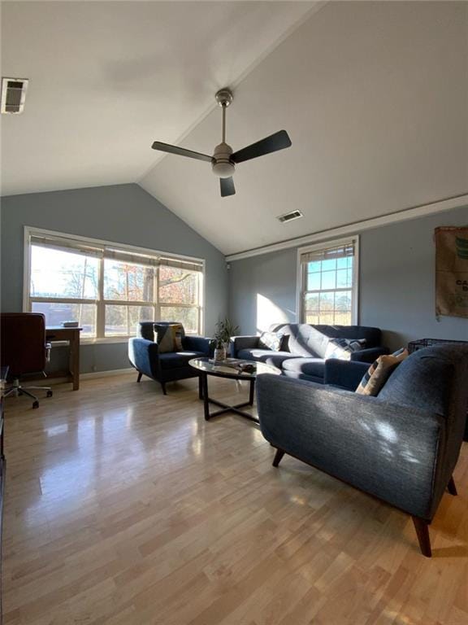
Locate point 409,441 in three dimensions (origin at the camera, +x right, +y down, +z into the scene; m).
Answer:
(0.74, 0.54, 1.09)

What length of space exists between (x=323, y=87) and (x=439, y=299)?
2.59 metres

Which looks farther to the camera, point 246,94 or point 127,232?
point 127,232

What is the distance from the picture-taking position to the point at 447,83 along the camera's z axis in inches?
83.7

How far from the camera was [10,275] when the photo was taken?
11.1 feet

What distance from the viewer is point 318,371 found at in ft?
10.2

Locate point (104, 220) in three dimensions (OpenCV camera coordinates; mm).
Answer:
(-2070, -1460, 4137)

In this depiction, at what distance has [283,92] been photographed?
2.47m

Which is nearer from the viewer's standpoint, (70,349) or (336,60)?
(336,60)

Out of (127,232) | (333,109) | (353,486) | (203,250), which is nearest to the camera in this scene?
(353,486)

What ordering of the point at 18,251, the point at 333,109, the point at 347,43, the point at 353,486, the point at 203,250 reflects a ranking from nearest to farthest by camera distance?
the point at 353,486 → the point at 347,43 → the point at 333,109 → the point at 18,251 → the point at 203,250

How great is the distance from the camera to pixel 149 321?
472 centimetres

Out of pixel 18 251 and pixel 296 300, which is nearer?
pixel 18 251

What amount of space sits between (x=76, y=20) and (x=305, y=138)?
2234mm

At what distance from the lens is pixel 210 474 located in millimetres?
1672

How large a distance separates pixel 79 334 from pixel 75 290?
926 millimetres

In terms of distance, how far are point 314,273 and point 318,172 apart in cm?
164

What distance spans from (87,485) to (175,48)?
3030 millimetres

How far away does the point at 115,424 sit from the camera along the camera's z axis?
2393 mm

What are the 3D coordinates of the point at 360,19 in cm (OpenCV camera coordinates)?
(91, -210, 186)

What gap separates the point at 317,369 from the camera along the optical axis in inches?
122

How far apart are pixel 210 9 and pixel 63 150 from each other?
196 cm

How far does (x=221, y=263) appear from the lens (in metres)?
5.88
